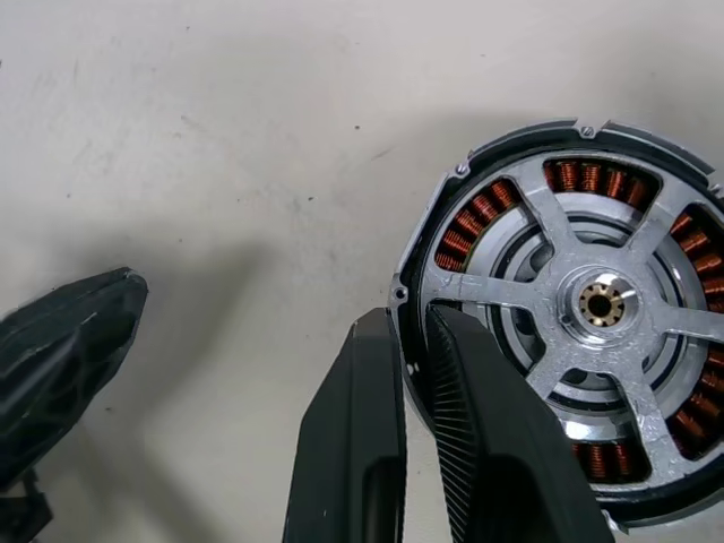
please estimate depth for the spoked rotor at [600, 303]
About 3.9 inches.
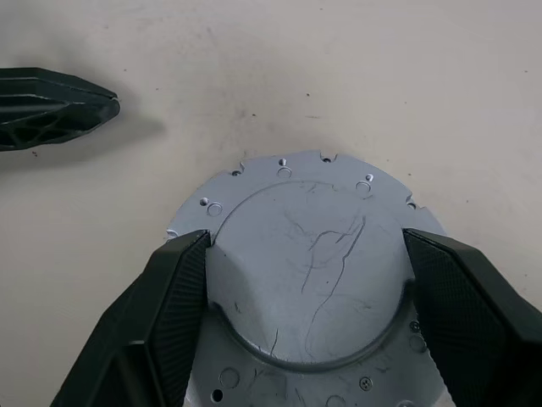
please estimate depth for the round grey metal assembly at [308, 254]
About 3.6 inches.
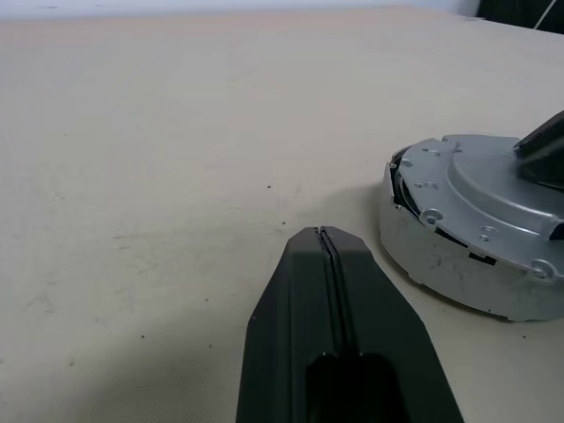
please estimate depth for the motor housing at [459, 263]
About 5.0 inches.
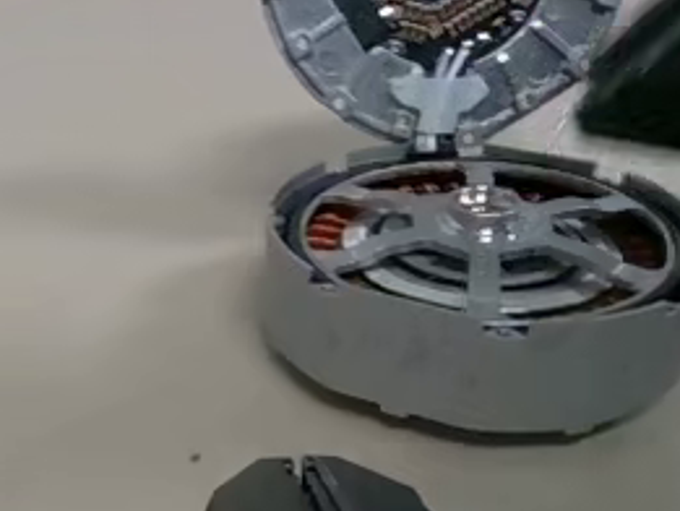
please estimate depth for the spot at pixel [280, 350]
About 9.0 inches.
